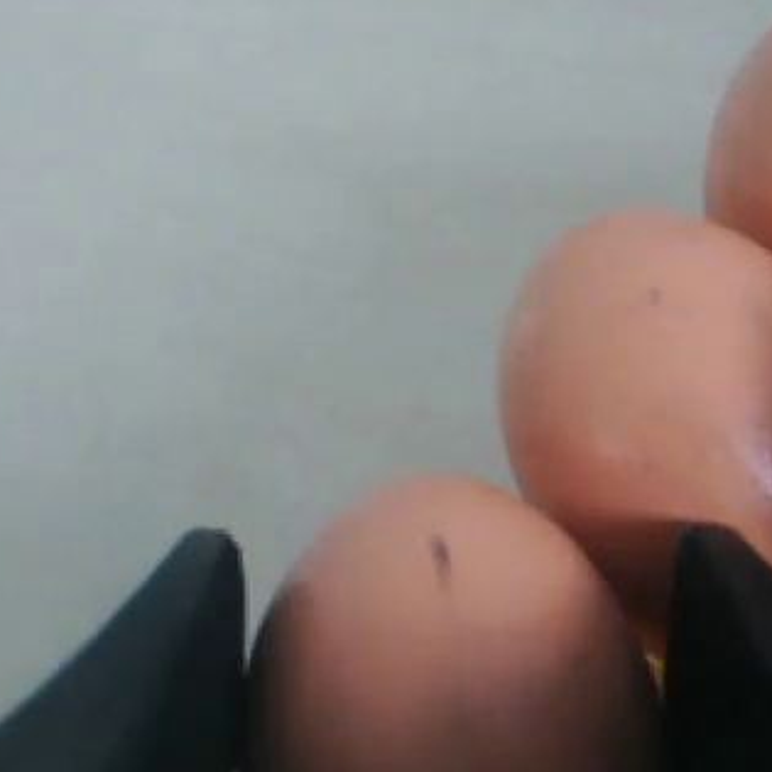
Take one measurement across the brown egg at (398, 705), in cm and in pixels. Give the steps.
True size ≈ 3.6 cm
Opposite edges: (251, 705), (655, 705)
Size in the image = 655 − 251 = 404 px
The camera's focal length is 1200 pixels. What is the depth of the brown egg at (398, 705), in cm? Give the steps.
Distance = focal length × true size / size in the image = 1200 × 3.6 / 404 = 10.7 cm
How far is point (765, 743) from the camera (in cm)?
9.0
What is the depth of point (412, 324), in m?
0.27
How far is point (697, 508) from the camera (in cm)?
12.0
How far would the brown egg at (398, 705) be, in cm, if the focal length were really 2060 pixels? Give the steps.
Distance = focal length × true size / size in the image = 2060 × 3.6 / 404 = 18.4 cm
